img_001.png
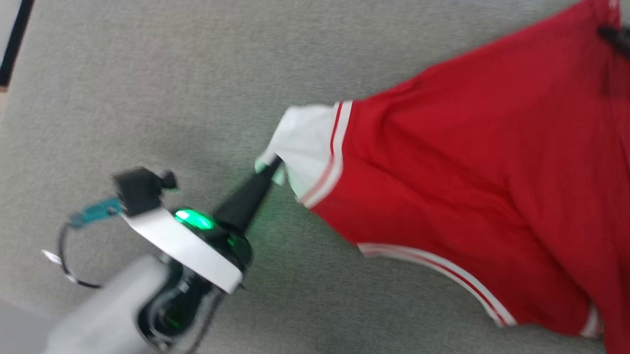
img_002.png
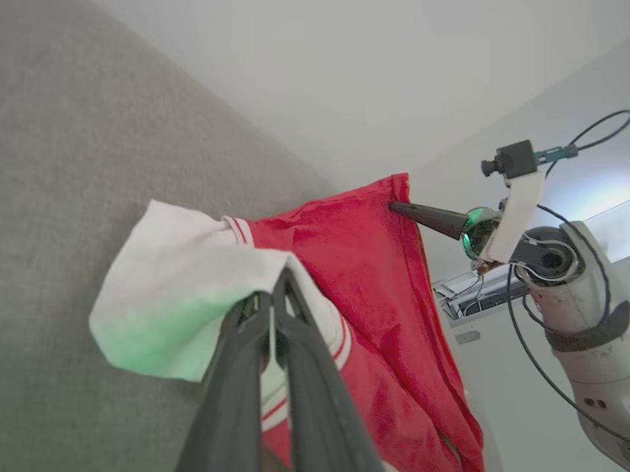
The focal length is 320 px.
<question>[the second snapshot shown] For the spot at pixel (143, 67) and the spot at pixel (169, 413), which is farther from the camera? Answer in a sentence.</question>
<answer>The more distant is the spot at pixel (143, 67).</answer>
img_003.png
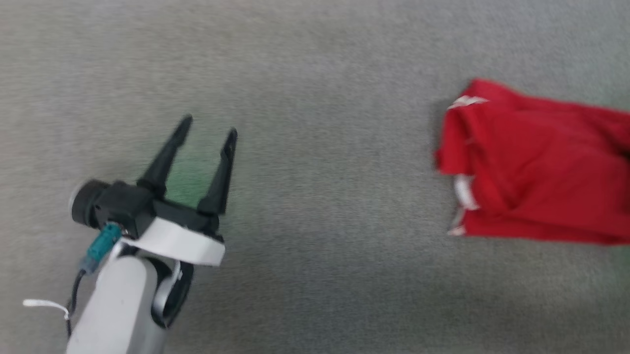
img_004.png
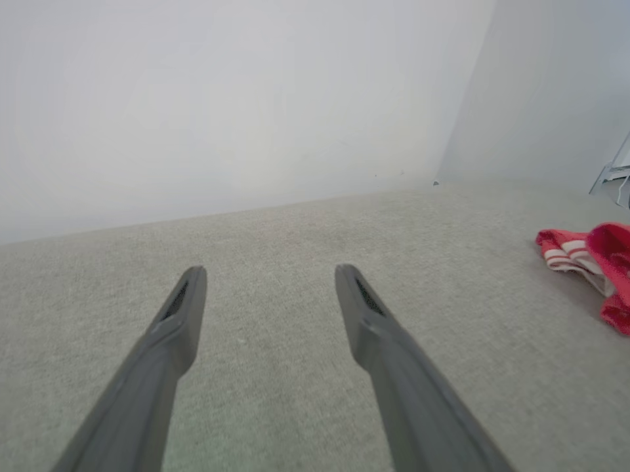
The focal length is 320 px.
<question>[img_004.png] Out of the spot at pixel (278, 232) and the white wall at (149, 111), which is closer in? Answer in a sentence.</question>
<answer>The spot at pixel (278, 232) is closest.</answer>
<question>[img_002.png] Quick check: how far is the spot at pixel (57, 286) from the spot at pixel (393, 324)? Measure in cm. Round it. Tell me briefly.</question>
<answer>Close to 28 centimetres.</answer>
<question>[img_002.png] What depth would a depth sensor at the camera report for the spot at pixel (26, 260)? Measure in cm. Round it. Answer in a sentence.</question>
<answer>The depth is 11 centimetres.</answer>
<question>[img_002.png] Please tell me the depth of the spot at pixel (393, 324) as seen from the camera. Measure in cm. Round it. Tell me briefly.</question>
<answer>Roughly 32 centimetres from the viewpoint.</answer>
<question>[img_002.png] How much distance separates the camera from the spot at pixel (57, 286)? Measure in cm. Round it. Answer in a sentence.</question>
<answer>It's 12 centimetres away.</answer>
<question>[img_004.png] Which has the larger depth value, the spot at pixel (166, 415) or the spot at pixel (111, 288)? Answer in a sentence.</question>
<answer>The spot at pixel (111, 288) sits farther back.</answer>
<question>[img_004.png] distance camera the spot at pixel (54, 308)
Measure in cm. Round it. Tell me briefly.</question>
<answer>Maybe 18 centimetres.</answer>
